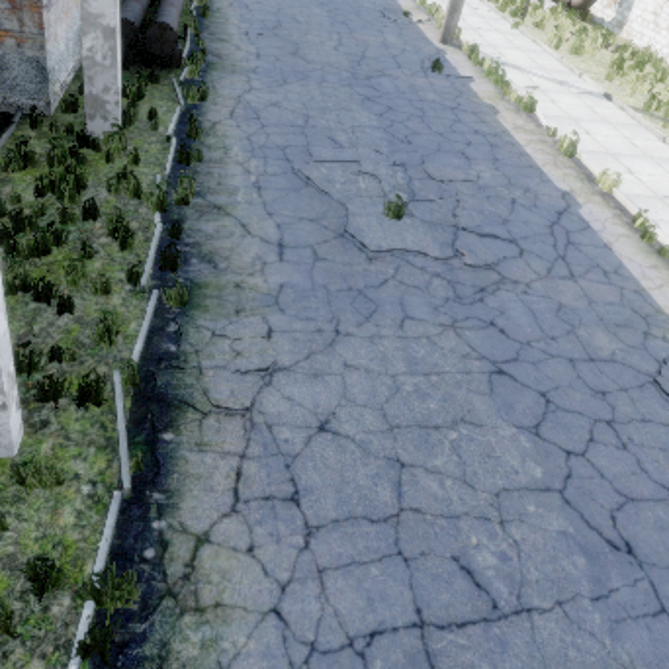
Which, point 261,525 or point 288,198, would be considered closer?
point 261,525

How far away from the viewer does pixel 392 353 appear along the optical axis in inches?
324

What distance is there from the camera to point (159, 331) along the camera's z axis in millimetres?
7712

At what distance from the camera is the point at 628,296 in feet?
33.6

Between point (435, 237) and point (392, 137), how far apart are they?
152 inches

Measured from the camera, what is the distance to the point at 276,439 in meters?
6.92

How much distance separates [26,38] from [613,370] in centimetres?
1099

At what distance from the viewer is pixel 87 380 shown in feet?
21.8

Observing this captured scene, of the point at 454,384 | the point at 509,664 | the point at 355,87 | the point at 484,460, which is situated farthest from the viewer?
the point at 355,87

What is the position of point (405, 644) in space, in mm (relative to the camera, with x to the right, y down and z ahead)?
(553, 2473, 5711)

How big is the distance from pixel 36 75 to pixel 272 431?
8.51 m

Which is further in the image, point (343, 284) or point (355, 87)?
point (355, 87)

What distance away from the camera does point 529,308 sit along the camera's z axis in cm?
951

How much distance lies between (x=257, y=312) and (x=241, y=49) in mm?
10804

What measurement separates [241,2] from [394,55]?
601 cm

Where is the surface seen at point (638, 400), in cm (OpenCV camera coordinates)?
(381, 74, 848)

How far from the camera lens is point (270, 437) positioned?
6.92 meters

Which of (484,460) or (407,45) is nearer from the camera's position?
(484,460)

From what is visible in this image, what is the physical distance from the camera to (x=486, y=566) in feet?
20.9

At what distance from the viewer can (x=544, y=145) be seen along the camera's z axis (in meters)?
14.4

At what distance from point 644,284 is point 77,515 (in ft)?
29.8

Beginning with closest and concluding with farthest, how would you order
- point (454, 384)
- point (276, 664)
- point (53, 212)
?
point (276, 664)
point (454, 384)
point (53, 212)

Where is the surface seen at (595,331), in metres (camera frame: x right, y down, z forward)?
(3.70, -0.13, 9.39)
